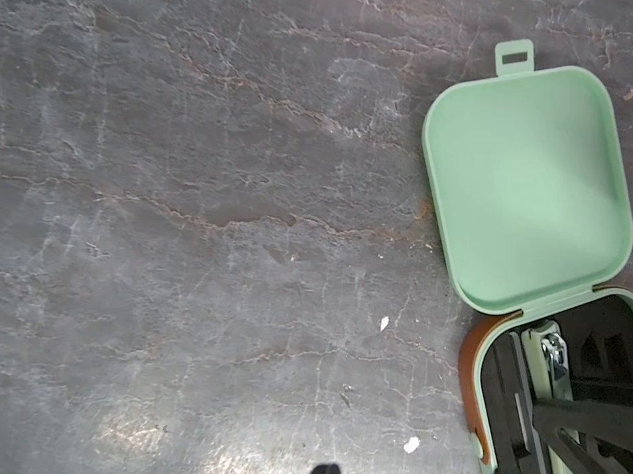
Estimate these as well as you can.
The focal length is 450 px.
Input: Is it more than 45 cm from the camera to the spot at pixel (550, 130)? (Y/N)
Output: N
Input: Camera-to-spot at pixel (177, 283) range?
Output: 21.5 cm
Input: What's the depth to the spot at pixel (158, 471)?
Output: 21.2 cm
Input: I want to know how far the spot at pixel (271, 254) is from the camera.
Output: 21.7 cm
